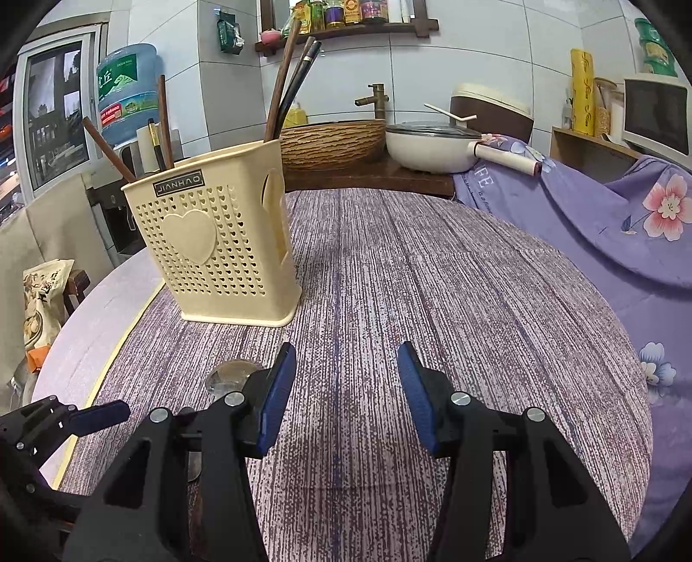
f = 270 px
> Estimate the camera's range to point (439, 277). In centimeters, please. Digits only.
27.6
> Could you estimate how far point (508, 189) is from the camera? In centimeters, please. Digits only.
53.0
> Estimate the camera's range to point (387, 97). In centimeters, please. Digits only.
84.3
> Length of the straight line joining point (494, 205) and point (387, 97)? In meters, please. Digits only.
0.626
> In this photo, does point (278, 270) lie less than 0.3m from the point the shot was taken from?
yes
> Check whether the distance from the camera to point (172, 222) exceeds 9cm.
yes
